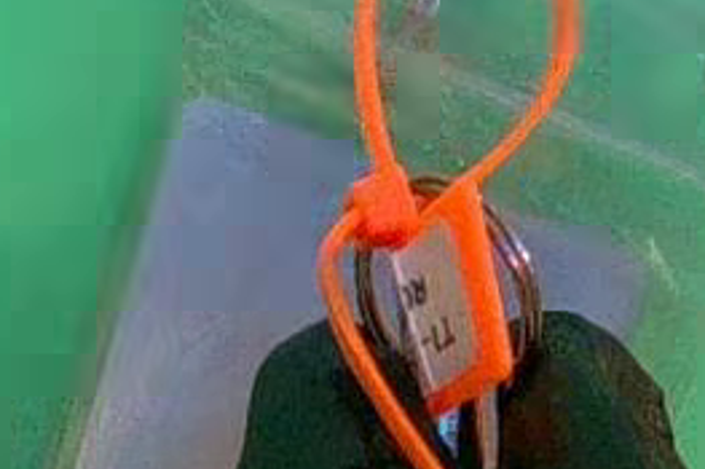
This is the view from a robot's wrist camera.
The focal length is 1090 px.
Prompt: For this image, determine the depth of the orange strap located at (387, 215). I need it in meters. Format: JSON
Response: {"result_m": 0.085}

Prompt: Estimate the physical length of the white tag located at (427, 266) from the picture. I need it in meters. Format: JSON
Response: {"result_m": 0.011}

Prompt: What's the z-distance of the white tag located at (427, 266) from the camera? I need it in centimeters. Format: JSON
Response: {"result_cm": 8.2}

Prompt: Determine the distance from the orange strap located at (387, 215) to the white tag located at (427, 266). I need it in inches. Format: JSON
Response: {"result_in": 0.2}

